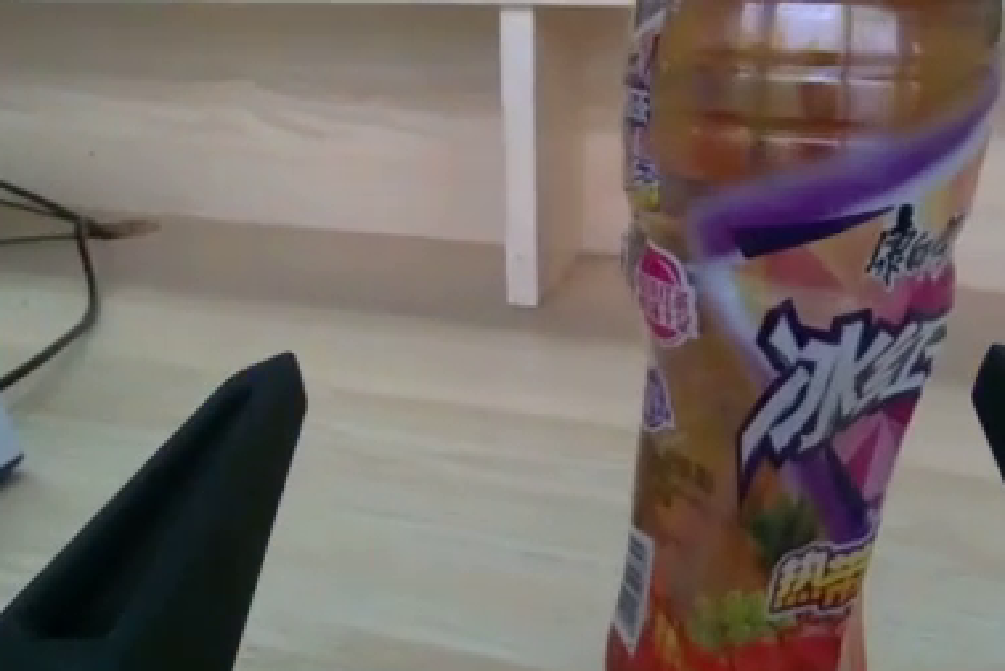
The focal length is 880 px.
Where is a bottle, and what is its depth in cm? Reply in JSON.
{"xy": [826, 72], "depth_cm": 11.8}
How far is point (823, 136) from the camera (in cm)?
12.1
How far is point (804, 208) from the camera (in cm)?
12.7
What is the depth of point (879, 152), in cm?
12.0
